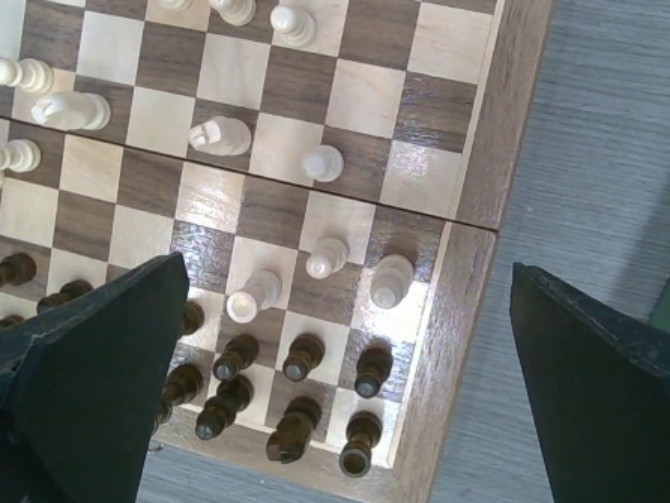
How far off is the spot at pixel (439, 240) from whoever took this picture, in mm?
256 millimeters
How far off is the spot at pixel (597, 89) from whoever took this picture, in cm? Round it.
25 centimeters
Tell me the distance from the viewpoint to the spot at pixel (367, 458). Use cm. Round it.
25 centimeters
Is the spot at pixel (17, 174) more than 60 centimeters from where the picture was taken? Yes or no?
No
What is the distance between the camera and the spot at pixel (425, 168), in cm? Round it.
25 centimeters
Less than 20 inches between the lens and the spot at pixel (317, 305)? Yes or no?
Yes
